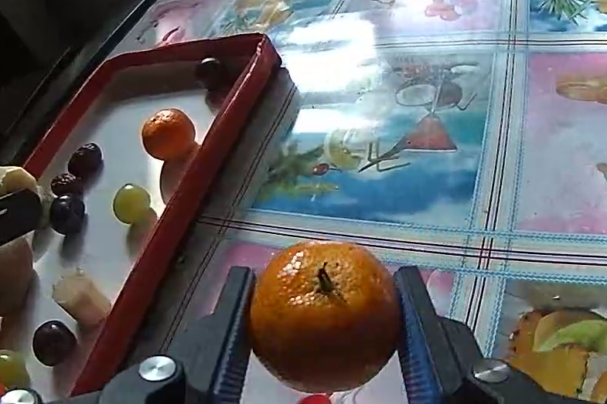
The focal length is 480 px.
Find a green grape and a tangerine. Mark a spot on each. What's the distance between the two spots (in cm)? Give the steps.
Green grape: pixel (131, 202), depth ≈ 27.9 cm
Tangerine: pixel (324, 310), depth ≈ 9.8 cm
Offset across the image ≈ 11.9 cm
Depth offset = 27.9 - 9.8 = 18.1 cm
Total distance = √(offset across the image² + depth offset²) = √(11.9² + 18.1²) = 21.7 cm
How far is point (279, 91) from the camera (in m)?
0.332
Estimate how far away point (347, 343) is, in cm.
9.7
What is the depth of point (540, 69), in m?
0.257
